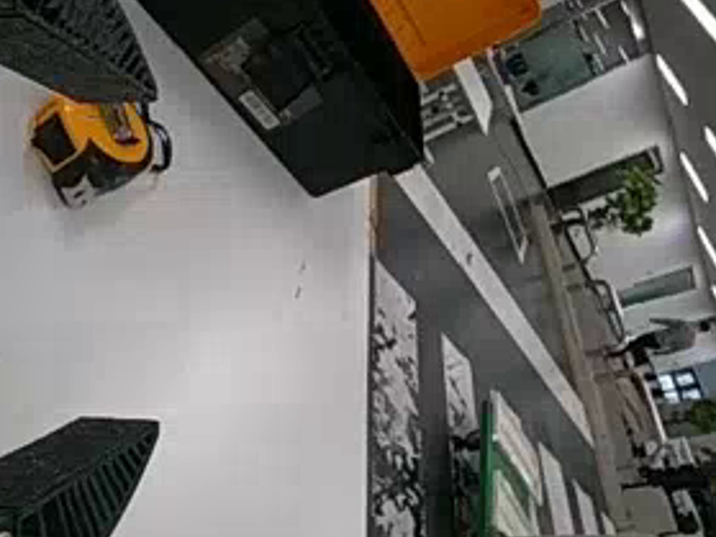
Estimate the camera's range to the tape measure seen at column 96, row 145.
A. 0.8 feet
B. 1.8 feet
C. 1.2 feet
Answer: C. 1.2 feet
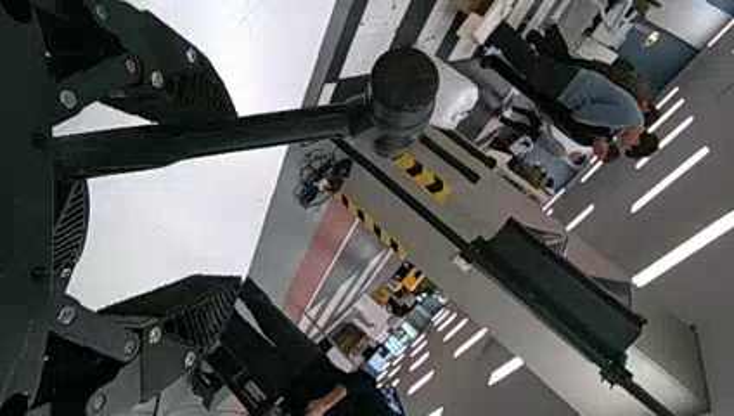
Estimate the camera's range to the hammer seen at column 402, row 92.
A. 0.1 feet
B. 0.4 feet
C. 0.2 feet
Answer: B. 0.4 feet
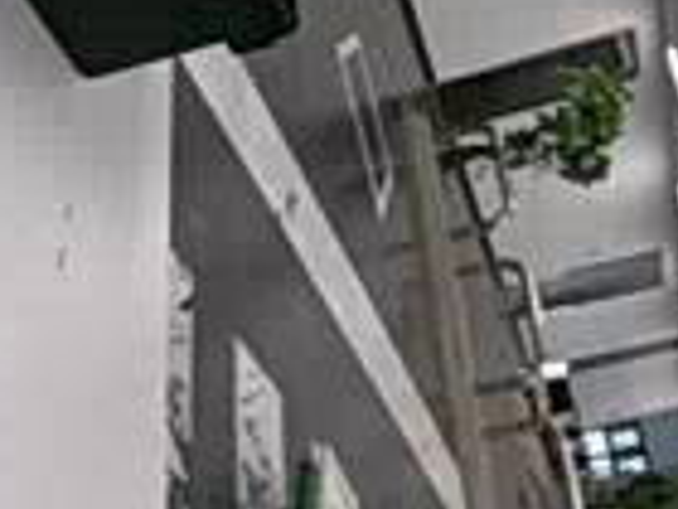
Estimate the camera's range to the spot at column 351, row 273.
A. 10.5 feet
B. 17.5 feet
Answer: B. 17.5 feet
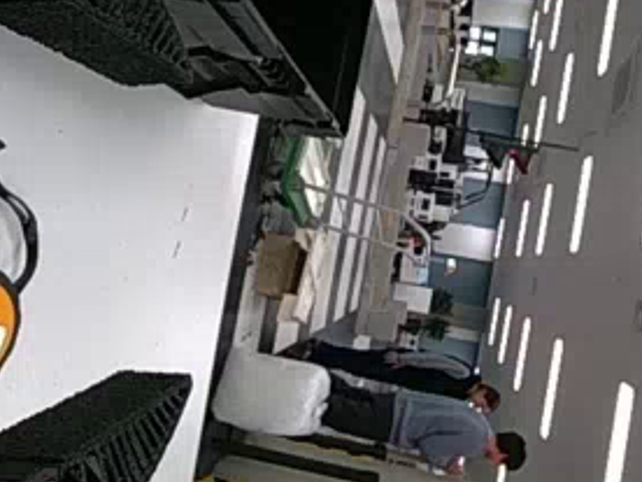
Estimate the camera's range to the spot at column 231, row 448.
A. 5.4 feet
B. 8.5 feet
C. 13.4 feet
D. 21.0 feet
Answer: B. 8.5 feet
